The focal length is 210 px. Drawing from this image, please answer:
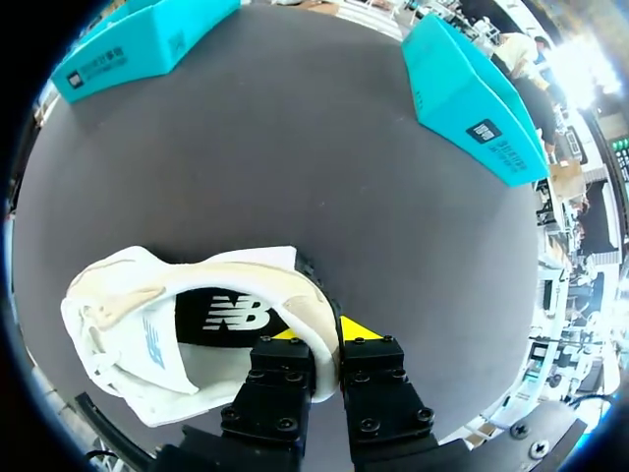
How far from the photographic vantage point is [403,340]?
233mm

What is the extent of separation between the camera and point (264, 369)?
0.074 m

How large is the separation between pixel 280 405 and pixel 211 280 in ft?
0.211

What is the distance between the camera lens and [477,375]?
0.953 ft

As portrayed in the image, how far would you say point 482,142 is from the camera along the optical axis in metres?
0.265

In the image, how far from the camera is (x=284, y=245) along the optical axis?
200 millimetres

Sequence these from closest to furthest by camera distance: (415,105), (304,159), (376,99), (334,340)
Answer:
1. (334,340)
2. (304,159)
3. (376,99)
4. (415,105)

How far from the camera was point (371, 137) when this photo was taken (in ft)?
0.798

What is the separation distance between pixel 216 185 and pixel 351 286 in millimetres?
177

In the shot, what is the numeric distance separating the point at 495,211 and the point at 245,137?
0.476m

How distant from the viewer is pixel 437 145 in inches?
11.28

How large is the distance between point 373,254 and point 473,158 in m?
0.321

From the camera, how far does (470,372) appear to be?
0.281 metres

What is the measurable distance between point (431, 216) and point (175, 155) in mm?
334

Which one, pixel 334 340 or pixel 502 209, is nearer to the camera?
pixel 334 340

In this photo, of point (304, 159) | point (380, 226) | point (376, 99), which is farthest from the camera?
point (376, 99)

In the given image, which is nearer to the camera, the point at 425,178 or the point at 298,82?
the point at 298,82

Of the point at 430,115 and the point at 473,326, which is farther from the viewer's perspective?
the point at 473,326

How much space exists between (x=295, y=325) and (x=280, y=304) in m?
0.012

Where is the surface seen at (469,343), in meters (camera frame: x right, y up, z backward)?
(0.258, -0.186, -0.279)

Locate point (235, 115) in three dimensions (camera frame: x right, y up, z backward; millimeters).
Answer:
(-108, 148, -192)

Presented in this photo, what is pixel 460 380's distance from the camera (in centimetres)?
27.1

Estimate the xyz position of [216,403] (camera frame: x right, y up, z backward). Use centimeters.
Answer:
(-7.6, -11.1, -9.4)
